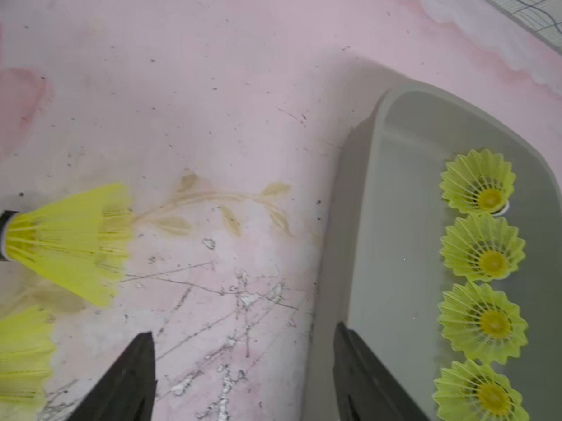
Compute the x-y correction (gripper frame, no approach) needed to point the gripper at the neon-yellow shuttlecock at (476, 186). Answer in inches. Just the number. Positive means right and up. (9.4, -2.4)
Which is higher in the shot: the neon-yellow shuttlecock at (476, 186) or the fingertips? the neon-yellow shuttlecock at (476, 186)
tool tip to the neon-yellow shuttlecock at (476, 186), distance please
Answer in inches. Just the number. 12.8
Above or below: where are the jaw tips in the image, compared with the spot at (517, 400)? above
